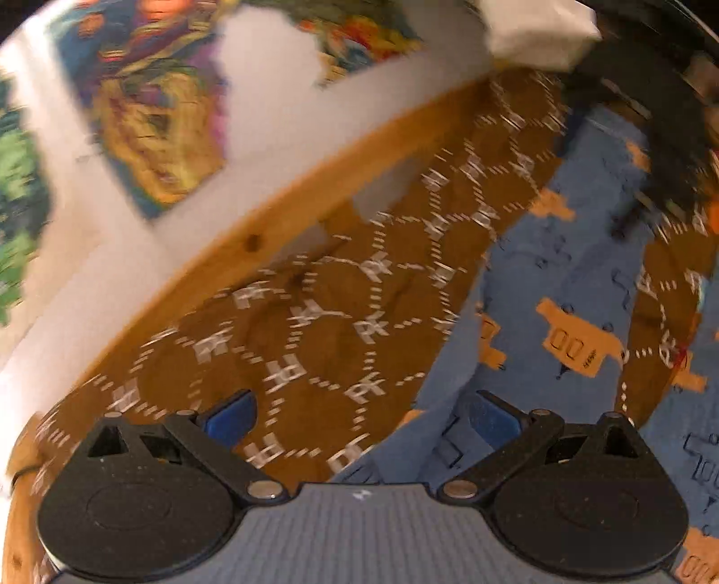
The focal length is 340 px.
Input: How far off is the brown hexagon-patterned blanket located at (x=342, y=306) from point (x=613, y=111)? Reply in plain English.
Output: The distance separating point (x=613, y=111) and the brown hexagon-patterned blanket located at (x=342, y=306) is roughly 16.9 inches.
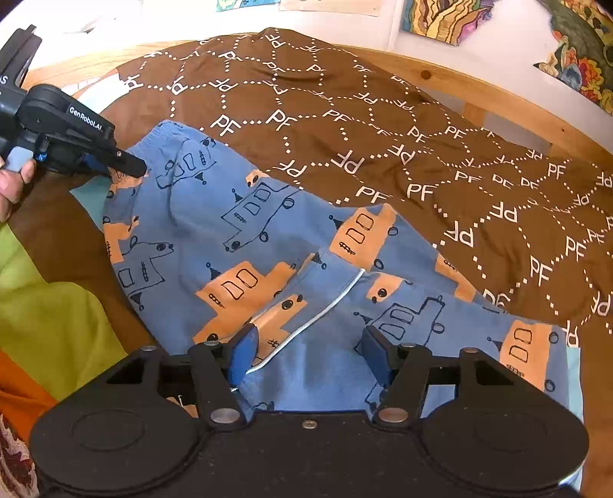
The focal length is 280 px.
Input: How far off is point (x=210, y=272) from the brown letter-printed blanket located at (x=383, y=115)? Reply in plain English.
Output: The distance separating the brown letter-printed blanket located at (x=383, y=115) and point (x=210, y=272) is roughly 13.9 inches.
